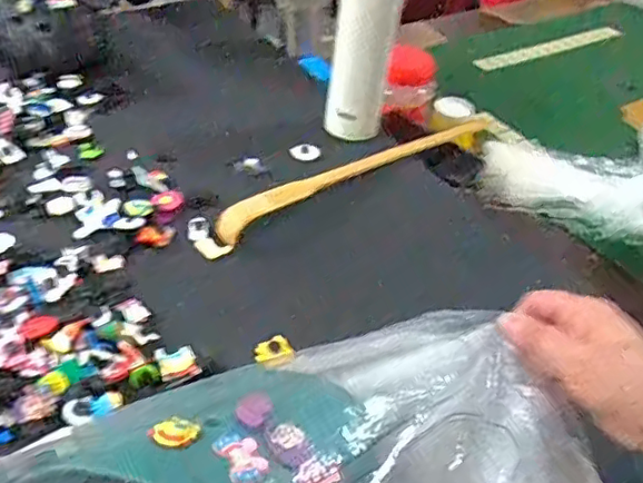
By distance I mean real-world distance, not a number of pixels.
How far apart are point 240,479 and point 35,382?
222mm

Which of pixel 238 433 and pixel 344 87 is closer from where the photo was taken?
pixel 238 433

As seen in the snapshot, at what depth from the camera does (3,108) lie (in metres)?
0.733

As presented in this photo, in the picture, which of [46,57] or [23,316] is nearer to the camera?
[23,316]

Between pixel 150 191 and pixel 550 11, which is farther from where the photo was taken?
pixel 550 11

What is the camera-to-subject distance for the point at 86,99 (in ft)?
2.600

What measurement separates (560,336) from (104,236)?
404 millimetres

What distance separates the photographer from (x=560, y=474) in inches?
15.02

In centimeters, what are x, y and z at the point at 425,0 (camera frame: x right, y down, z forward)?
(33.7, -77.9, 210.8)

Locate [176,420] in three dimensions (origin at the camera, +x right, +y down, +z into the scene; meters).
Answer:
(-0.076, 0.094, 0.341)

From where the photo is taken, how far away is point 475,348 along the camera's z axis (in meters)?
0.410

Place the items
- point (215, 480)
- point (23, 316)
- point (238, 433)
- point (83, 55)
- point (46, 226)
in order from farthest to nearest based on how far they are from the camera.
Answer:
1. point (83, 55)
2. point (46, 226)
3. point (23, 316)
4. point (238, 433)
5. point (215, 480)

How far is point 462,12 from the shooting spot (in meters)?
1.952

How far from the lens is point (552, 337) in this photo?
41.5 cm

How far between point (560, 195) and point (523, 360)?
1.775 ft

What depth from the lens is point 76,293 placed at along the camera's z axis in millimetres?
548

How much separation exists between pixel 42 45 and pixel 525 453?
75.1 cm

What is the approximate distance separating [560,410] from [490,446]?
0.056 meters

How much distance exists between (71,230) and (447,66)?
67.69 inches

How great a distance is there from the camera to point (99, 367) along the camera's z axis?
1.591ft

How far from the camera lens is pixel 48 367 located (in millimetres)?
476

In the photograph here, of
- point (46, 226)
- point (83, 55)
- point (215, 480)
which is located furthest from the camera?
point (83, 55)

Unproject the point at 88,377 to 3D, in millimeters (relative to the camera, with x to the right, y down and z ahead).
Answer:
(-171, 100, 477)
